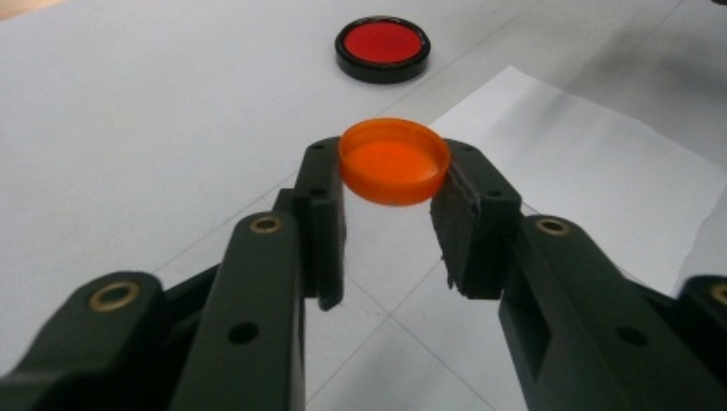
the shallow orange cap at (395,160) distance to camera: 11.0 cm
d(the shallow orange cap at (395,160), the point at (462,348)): 9.2 cm
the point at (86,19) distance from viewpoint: 30.5 cm
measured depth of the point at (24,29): 29.3 cm
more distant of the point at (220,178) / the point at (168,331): the point at (220,178)
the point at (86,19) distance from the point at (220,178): 22.6 cm
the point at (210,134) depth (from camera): 22.8 cm
